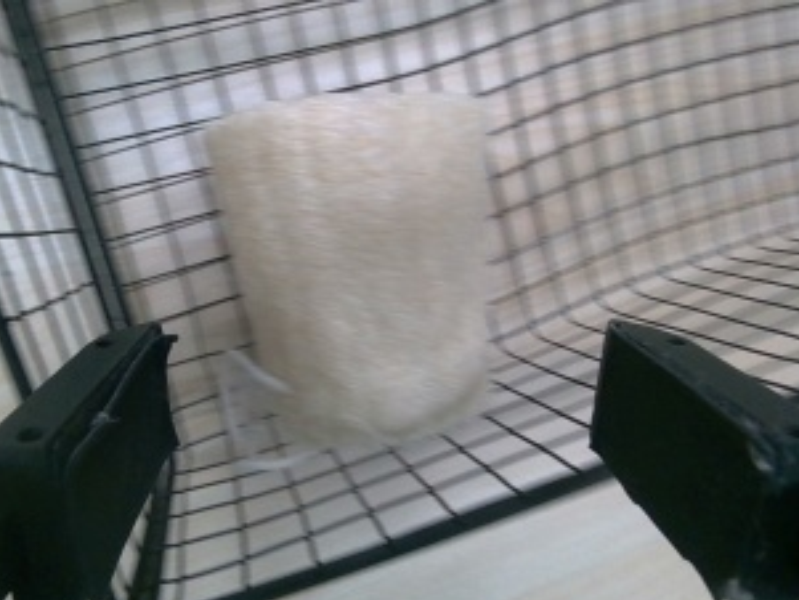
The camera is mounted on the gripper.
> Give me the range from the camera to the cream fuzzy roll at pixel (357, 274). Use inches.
4.6 in
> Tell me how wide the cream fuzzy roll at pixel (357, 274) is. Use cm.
5.8 cm
